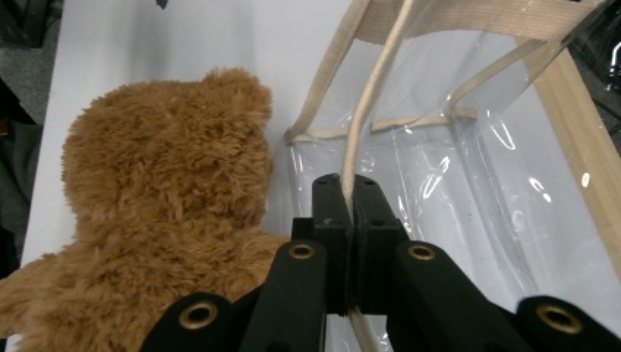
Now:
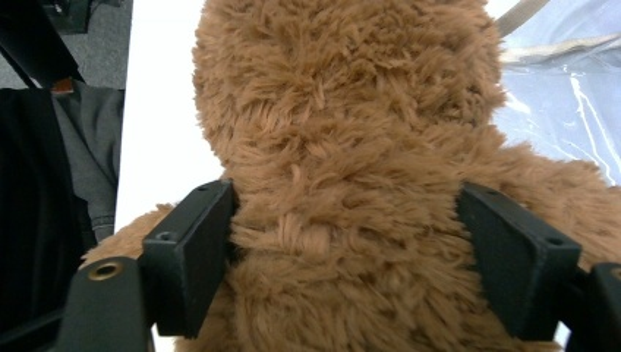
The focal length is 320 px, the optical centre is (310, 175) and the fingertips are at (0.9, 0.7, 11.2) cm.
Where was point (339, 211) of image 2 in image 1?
[107, 278]
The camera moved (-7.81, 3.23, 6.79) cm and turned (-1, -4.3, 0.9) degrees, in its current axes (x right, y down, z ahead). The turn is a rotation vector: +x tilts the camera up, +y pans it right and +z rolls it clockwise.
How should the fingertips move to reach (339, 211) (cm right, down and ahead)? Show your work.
In image 1: (107, 278)
Lens distortion: small
With the camera's turn undone = (107, 278) rotated by (1, 4.3, -0.9) degrees = (142, 270)
Disparity in x = 142 − 339 = -197 px
Pixels from centre = 142 − 310 = -168 px
Depth = (focal length × move right − pixels from centre × move ahead) / disparity = (320 × (-7.81) − (-168) × 6.79) / (-197) = (-2499.2 − (-1140.72)) / (-197) = -1358.48 / (-197) = 6.9 cm
Right of the camera = (x − centre x) × depth / focal length = (339 − 310) × 6.9 / 320 = 0.6 cm
Down from the camera = (y − centre y) × depth / focal length = (211 − 175) × 6.9 / 320 = 0.8 cm
Offset = (right, down, depth) − fingertips = (0.6, 0.8, 6.9) − (0.9, 0.7, 11.2) = (-0.3, 0.1, -4.3) cm
Between the fingers? maybe
